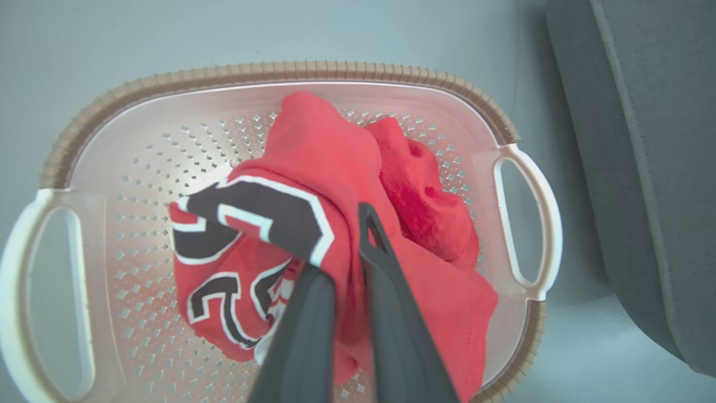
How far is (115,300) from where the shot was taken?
167mm

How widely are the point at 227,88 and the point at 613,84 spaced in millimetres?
395

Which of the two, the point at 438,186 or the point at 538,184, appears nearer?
the point at 538,184

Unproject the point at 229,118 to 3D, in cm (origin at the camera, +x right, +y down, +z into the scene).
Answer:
(-9.3, -5.4, 19.4)

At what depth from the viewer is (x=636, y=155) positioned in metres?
0.286

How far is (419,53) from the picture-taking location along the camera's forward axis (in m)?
0.371

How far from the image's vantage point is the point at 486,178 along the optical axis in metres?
0.217

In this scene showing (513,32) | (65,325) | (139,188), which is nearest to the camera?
(139,188)

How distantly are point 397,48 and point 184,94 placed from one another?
0.293 m

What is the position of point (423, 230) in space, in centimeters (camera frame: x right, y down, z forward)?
(4.8, 2.8, 20.3)

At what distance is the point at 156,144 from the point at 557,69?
552mm

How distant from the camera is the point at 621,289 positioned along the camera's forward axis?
0.335m

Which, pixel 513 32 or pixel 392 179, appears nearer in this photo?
pixel 392 179

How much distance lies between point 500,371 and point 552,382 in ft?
0.904

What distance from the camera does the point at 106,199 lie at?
0.539 ft

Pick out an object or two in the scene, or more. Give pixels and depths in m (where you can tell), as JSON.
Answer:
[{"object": "plain red garment", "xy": [425, 201], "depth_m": 0.192}, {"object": "basket", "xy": [269, 73], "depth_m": 0.163}, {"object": "lettered garment", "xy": [251, 224]}]

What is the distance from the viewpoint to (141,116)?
156mm

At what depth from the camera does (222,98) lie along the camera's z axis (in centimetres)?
16.8
